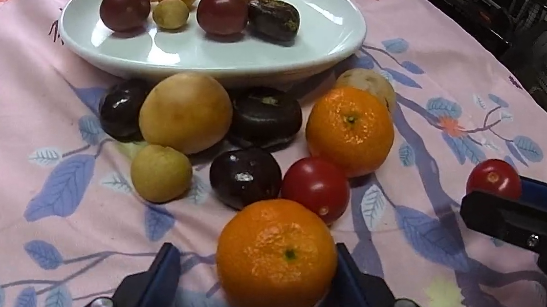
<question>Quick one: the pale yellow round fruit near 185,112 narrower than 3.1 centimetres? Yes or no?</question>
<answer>no</answer>
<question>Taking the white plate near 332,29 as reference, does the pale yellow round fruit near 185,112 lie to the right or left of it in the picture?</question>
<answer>left</answer>
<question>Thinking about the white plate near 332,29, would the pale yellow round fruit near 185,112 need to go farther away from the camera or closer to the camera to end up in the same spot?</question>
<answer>farther</answer>
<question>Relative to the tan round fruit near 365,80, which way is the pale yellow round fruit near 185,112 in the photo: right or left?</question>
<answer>left</answer>
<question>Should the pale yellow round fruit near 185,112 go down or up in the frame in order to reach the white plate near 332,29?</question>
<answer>up</answer>
